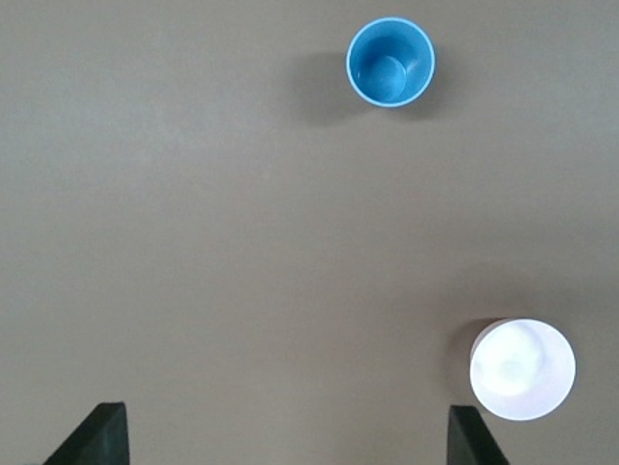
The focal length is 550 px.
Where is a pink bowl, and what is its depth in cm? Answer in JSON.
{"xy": [524, 370], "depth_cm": 63.3}
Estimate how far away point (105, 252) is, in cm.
63.8
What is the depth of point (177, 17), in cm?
60.5
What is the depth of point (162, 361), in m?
0.653
